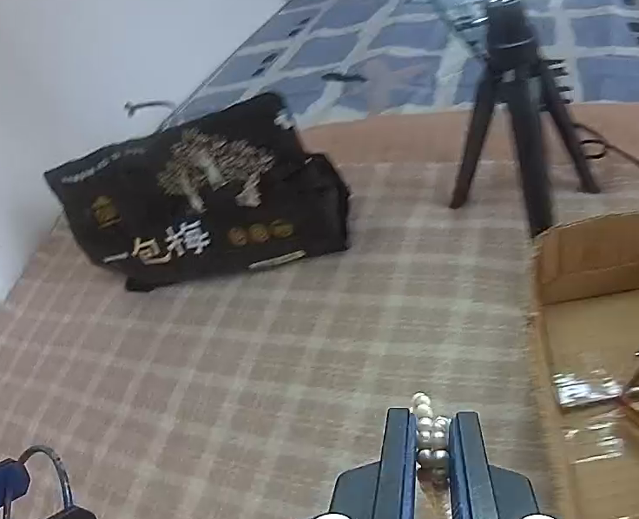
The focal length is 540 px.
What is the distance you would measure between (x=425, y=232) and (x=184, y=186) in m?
0.193

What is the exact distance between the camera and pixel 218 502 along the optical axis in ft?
1.015

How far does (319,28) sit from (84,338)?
67.6 cm

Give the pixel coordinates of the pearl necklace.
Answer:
[431, 437]

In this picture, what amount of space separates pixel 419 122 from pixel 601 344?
0.316 m

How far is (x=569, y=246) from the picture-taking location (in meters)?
0.292

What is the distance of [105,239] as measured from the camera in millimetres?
449

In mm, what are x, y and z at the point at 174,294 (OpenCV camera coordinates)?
(-130, 30, 467)

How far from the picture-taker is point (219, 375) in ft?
1.253

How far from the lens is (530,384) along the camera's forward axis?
0.959 feet

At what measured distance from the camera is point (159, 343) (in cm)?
42.8

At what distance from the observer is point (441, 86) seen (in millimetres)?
603

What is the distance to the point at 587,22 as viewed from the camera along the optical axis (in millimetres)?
639

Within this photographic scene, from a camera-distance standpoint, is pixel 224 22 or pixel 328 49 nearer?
pixel 328 49

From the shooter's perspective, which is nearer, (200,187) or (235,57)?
(200,187)

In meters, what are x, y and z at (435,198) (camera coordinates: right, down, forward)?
(0.096, -0.052, 0.439)

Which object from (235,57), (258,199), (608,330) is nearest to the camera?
(608,330)

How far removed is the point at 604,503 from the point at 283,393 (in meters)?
0.214
